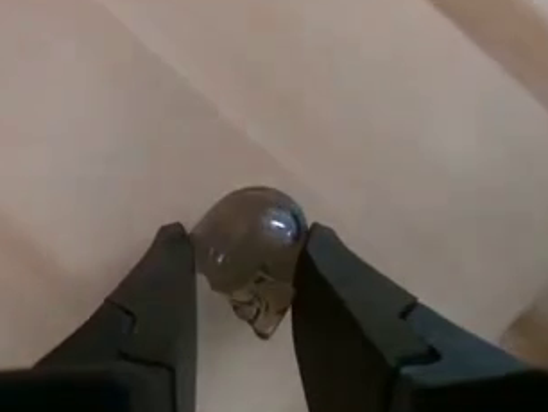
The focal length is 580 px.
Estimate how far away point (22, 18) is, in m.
0.117
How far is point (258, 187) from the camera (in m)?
0.117
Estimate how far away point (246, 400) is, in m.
0.122
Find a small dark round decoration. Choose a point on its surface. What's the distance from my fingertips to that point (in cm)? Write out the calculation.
Where the fingertips would meet: pixel (256, 252), depth ≈ 10.9 cm
Small dark round decoration: pixel (248, 248), depth ≈ 10.2 cm
Forward = object depth − fingertip depth = 10.2 − 10.9 = -0.7 cm
Right of the fingertips ≈ -0.2 cm
Down from the fingertips ≈ -0.2 cm
Straight-line distance = √(forward² + right² + down²) = √((-0.7)² + (-0.2)² + (-0.2)²) = 0.8 cm
